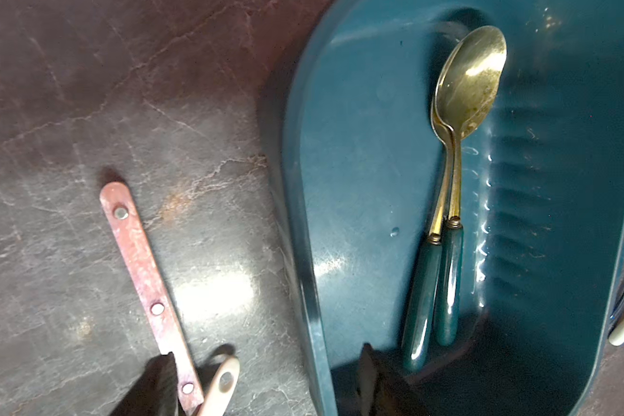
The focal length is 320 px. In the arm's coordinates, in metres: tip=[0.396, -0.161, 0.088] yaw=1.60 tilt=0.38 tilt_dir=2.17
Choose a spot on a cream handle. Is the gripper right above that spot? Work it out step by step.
Cream handle: pixel (217, 396)
Spot straight below the gripper: (223, 254)
Offset right in the picture ≈ -0.009 m
Offset up in the picture ≈ -0.070 m
Picture right, in the arm's axes = (cos(yaw), sin(yaw)) = (cos(1.60), sin(1.60)) = (-0.029, 1.000)
Picture up, in the arm's axes = (-sin(yaw), cos(yaw)) = (-1.000, -0.029)
Move = offset right * picture right + offset up * picture up = -0.009 * (-0.029, 1.000) + (-0.070) * (-1.000, -0.029) = (0.070, -0.007) m
Target = tip + move = (0.396, -0.161) + (0.070, -0.007) = (0.466, -0.168) m
Length of the move = sqrt(0.070^2 + (-0.007)^2) = 0.070 m
Lined up (within 0.02 m)? 0.070 >= 0.02, so no
